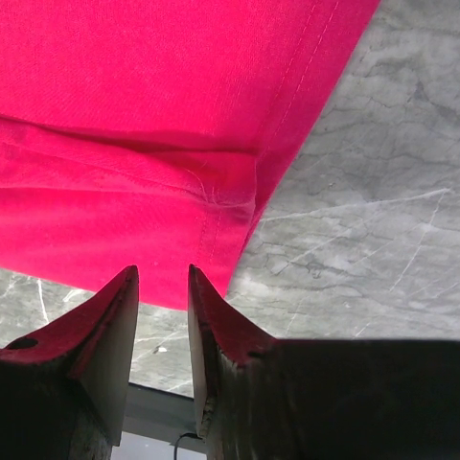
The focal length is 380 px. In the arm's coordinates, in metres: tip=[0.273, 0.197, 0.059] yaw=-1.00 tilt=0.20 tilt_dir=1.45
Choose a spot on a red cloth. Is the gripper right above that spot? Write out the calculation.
Red cloth: at (68, 143)
Going straight down, the gripper lands at: (177, 211)
Error right in the image: about -0.046 m
Error up in the image: about 0.034 m
Image right, in the arm's axes = (cos(yaw), sin(yaw)) = (cos(-1.00), sin(-1.00)) = (0.540, -0.841)
Image up, in the arm's axes = (-sin(yaw), cos(yaw)) = (0.841, 0.540)
Move = error right * image right + error up * image up = -0.046 * (0.540, -0.841) + 0.034 * (0.841, 0.540) = (0.004, 0.057) m
Goal = tip + move = (0.273, 0.197) + (0.004, 0.057) = (0.277, 0.254) m
Length of the move = sqrt(0.004^2 + 0.057^2) = 0.057 m
Lined up (within 0.02 m)? 0.057 >= 0.02, so no
